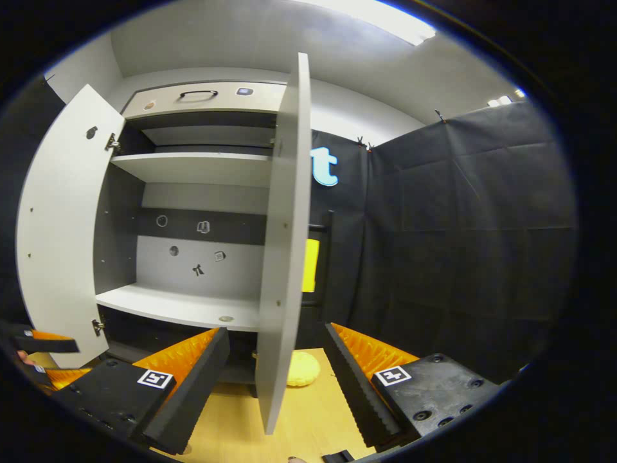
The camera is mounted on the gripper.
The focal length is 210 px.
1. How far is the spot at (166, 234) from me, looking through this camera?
554 millimeters
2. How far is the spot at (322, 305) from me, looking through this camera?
1071 millimeters
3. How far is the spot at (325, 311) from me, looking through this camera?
1079 millimeters
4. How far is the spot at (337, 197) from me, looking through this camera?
1148 millimeters
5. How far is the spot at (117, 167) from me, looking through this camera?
374 millimeters
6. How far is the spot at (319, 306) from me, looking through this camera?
1069 millimeters
